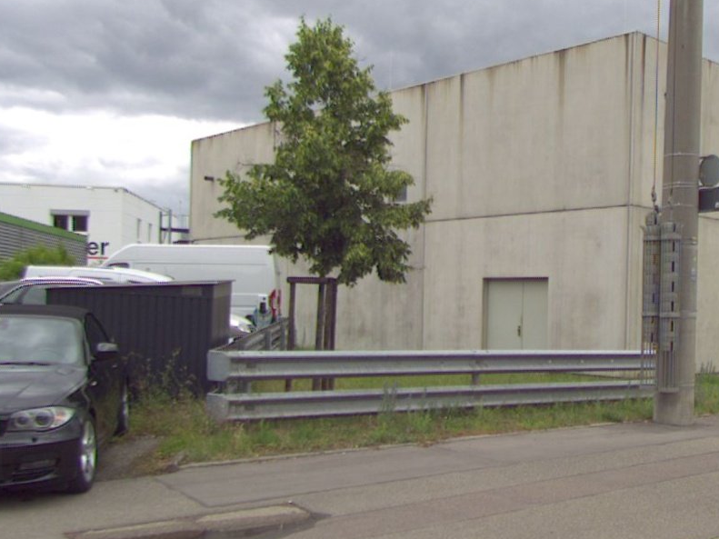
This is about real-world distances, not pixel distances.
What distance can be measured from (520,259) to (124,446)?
14.0m

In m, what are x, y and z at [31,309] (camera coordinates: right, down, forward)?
(-2.94, 0.37, 8.63)

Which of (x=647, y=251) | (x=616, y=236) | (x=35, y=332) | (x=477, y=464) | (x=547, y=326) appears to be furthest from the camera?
(x=547, y=326)

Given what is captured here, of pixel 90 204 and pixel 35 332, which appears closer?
pixel 35 332

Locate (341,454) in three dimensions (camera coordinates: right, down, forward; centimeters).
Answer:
(-17, 174, 880)

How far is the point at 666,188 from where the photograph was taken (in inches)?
461

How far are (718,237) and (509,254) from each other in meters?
5.14

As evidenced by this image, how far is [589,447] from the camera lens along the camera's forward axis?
941 centimetres

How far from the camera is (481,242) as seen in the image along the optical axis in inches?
899

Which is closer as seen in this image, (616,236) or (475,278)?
(616,236)

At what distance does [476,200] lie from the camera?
75.6 feet

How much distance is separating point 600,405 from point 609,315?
8.07 metres

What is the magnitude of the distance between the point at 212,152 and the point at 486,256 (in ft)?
48.4

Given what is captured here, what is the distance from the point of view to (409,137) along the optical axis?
25.3 metres

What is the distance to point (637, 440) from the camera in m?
9.83

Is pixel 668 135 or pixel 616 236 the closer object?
pixel 668 135

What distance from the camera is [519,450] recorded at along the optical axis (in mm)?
9169

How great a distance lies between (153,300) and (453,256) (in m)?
13.5

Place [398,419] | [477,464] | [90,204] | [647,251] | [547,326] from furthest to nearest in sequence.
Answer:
[90,204] > [547,326] > [647,251] > [398,419] > [477,464]

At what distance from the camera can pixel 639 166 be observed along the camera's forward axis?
19.3m

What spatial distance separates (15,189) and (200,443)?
4499 centimetres

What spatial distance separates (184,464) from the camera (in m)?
8.27

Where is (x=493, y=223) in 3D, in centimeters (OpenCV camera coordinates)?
(338, -113, 2254)
